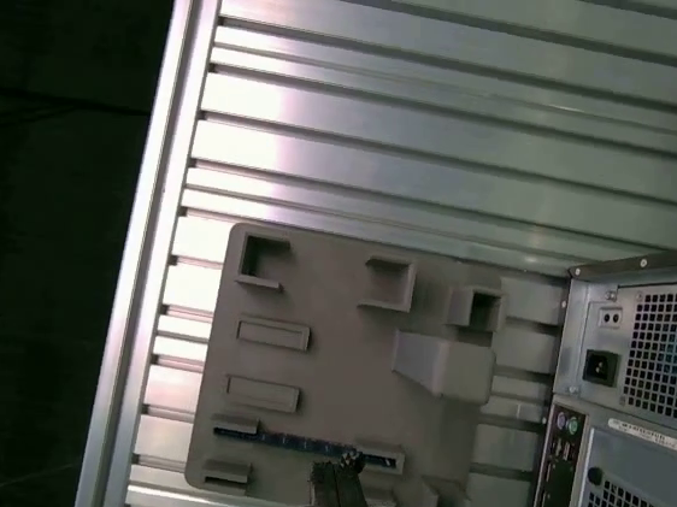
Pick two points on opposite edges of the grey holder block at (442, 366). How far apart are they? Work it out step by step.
Actual size ~ 2.8 cm
Endpoints: (436, 396), (448, 340)
Size in pixels = sqrt((448 - 436)**2 + (396 - 340)**2) = 57 px
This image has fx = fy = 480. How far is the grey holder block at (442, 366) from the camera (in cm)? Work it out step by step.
Distance = focal length * actual size / size in pixels = 480 * 2.8 / 57 = 23.6 cm
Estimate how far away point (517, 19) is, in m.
0.387
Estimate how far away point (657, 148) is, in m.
0.389
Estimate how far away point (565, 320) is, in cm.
37.3
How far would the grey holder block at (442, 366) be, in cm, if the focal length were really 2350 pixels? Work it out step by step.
Distance = focal length * actual size / size in pixels = 2350 * 2.8 / 57 = 115.4 cm
